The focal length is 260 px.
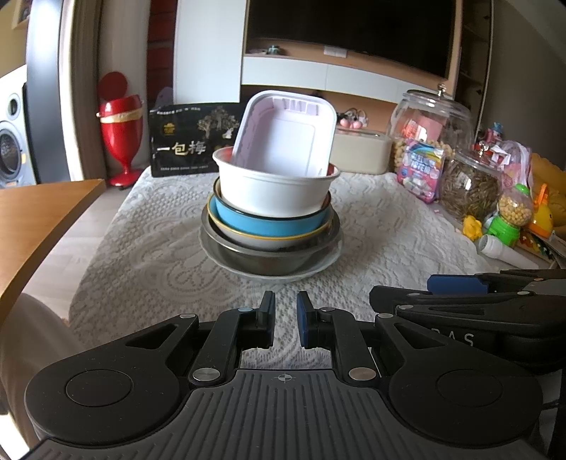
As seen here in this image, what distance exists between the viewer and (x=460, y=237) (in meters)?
0.438

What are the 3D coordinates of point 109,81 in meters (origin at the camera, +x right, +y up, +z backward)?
(-1.046, 0.910, -1.135)

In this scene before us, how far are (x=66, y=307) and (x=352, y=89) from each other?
205.0 cm

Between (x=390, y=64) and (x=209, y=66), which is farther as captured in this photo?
(x=390, y=64)

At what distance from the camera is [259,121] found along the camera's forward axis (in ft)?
1.108

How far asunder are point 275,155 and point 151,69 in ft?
6.032

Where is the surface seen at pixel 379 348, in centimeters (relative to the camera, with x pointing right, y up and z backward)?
(3.5, -4.2, -8.5)

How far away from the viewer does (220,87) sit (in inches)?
59.78

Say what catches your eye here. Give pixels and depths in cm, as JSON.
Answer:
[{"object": "steel bowl", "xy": [268, 260], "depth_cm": 27.3}, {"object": "blue bowl", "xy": [268, 220], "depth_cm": 26.5}, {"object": "black packet", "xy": [192, 140], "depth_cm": 54.0}, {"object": "white rectangular tray", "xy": [286, 136], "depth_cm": 34.6}, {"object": "pale plate", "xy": [318, 265], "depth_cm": 30.5}, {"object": "candy bag", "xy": [420, 170], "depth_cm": 58.1}]

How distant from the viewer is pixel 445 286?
0.579 ft

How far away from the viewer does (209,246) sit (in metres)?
0.290

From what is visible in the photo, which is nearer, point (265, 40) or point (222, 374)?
point (222, 374)

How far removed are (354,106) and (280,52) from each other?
0.804 m

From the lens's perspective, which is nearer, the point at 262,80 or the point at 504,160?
the point at 504,160

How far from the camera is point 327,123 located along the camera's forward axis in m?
0.324

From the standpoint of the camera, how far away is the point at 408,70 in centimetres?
169.9

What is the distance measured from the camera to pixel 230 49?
1.378 meters

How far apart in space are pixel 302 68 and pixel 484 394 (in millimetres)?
1882
